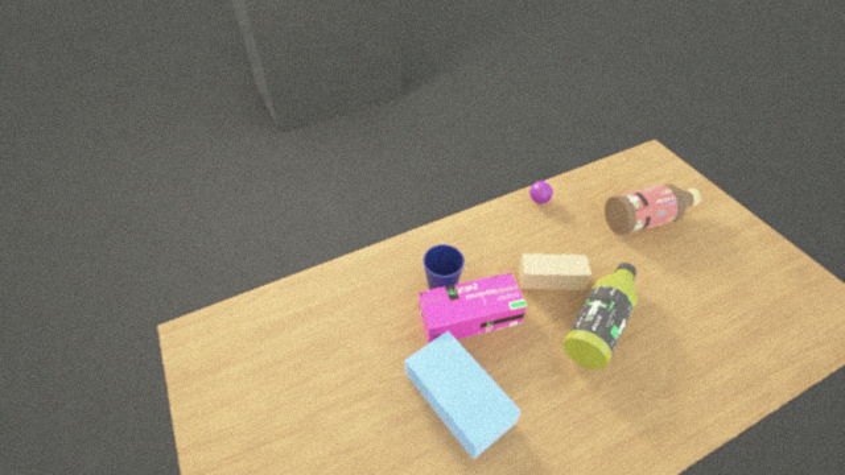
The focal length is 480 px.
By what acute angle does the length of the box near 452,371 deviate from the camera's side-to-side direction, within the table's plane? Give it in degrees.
52°
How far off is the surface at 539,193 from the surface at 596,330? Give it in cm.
30.1 centimetres
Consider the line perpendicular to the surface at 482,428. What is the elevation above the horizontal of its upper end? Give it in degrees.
90°
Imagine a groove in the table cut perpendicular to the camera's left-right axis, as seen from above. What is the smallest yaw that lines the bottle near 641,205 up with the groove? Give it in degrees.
73°
